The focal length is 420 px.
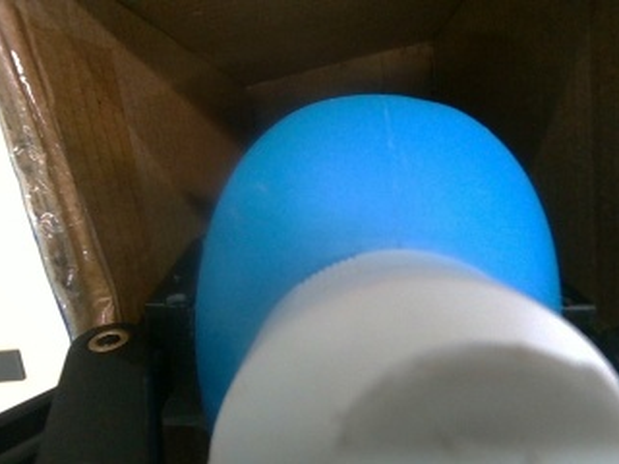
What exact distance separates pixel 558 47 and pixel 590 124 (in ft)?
0.069

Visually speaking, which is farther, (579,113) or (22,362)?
(22,362)

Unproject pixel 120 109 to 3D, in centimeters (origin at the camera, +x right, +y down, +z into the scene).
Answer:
(-3.7, -2.4, 8.3)

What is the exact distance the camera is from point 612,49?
0.076 metres

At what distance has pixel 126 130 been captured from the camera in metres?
0.084

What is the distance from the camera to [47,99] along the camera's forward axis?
0.204ft

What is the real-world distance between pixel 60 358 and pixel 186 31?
246mm

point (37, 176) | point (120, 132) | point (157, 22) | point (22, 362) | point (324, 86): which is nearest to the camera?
point (37, 176)

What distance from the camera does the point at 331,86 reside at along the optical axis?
212mm

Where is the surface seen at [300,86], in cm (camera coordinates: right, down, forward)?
(-0.4, -7.4, 21.2)

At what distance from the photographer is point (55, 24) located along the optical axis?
0.218 ft

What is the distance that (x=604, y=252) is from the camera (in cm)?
8.0

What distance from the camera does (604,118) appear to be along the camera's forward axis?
80 millimetres

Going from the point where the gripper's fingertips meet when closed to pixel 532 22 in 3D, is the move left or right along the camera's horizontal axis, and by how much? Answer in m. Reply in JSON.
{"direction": "right", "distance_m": 0.046}

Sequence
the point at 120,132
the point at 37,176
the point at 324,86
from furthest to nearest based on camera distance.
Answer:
the point at 324,86 > the point at 120,132 > the point at 37,176

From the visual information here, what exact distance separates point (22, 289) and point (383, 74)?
9.98 inches

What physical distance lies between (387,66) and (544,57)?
0.384 ft

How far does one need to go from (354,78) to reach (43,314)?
0.783 ft

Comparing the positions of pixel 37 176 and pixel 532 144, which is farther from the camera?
pixel 532 144

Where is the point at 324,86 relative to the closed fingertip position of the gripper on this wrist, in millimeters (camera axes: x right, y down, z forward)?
(-2, -81, 98)

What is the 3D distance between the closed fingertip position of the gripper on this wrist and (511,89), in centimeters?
6.7

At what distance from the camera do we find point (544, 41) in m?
0.098

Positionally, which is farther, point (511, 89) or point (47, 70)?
point (511, 89)

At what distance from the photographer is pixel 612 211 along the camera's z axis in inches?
3.19

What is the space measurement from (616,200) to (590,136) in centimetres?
1.4

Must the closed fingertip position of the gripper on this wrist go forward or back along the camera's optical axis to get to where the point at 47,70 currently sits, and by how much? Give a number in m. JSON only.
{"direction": "back", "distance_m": 0.050}

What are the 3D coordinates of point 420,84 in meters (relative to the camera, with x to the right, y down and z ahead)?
(0.055, -0.074, 0.209)
